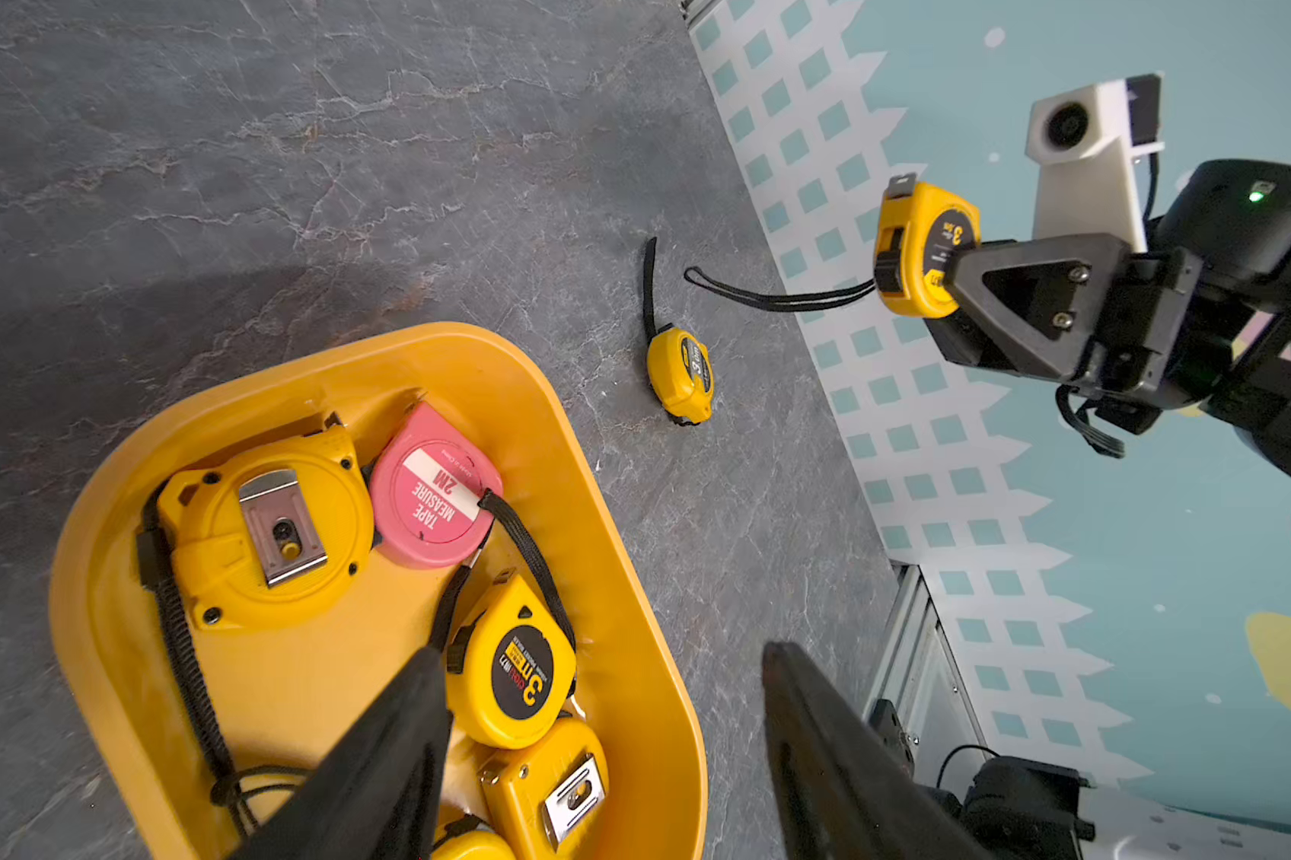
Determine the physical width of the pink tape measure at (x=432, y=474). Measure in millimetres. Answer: I'd put it at 57 mm.
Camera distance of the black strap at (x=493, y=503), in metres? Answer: The black strap at (x=493, y=503) sits about 0.227 m away.
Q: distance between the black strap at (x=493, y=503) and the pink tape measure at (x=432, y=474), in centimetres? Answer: Around 2.9 cm.
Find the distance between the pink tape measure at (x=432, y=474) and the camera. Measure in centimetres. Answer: Looks like 22.5 cm.
